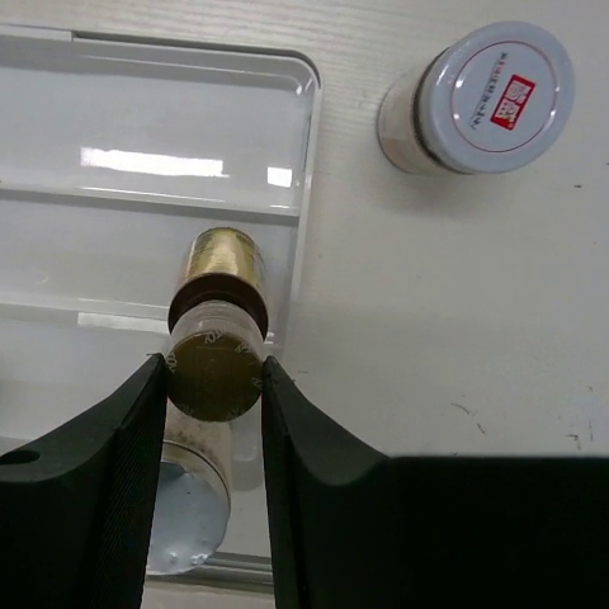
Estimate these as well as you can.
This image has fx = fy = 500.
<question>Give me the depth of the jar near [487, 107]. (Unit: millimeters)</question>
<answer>211</answer>
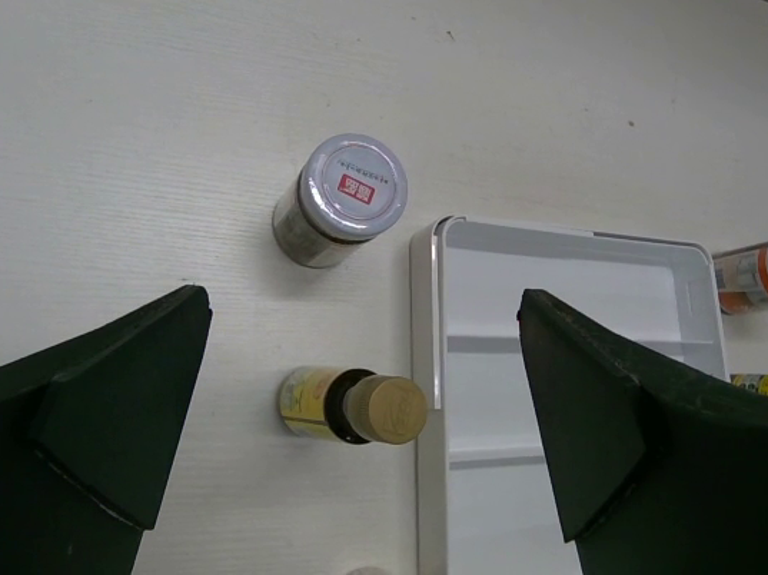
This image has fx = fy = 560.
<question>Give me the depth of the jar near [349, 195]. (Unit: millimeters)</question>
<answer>315</answer>
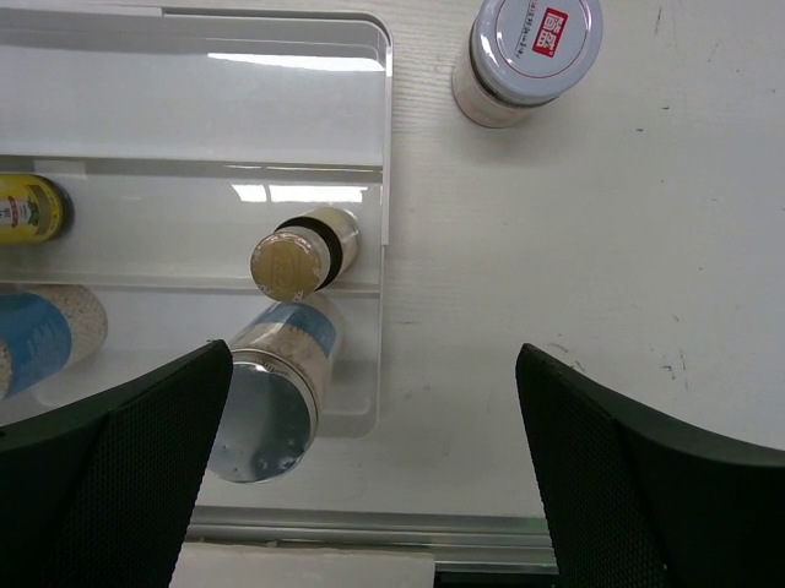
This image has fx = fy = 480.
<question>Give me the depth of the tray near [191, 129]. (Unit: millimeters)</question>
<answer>319</answer>
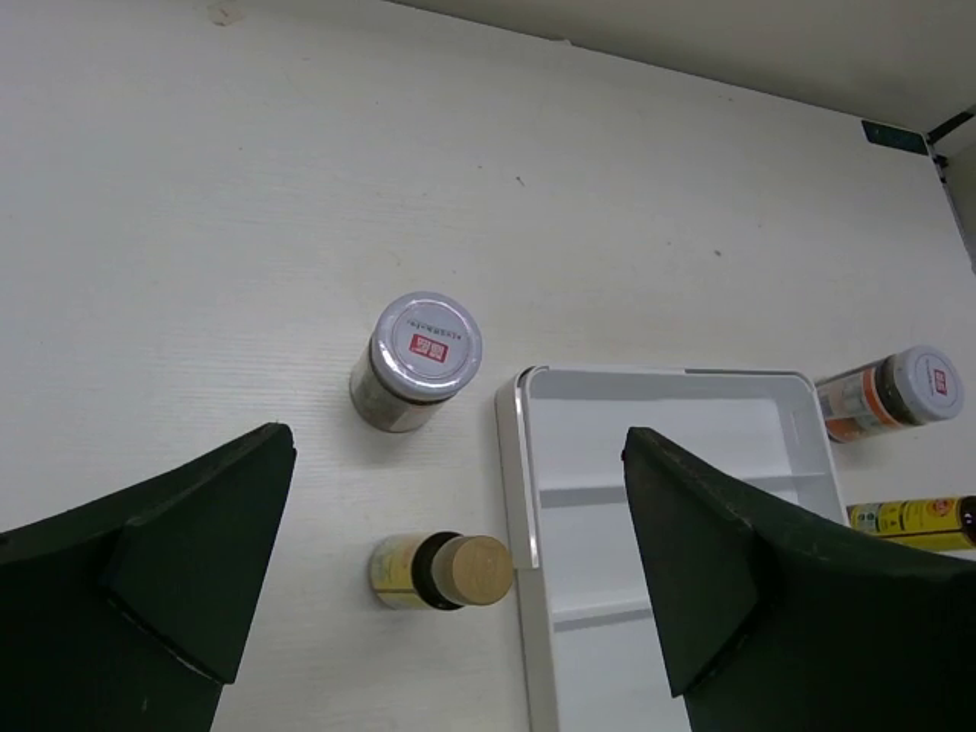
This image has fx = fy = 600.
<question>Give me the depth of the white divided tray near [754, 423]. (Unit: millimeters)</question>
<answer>509</answer>
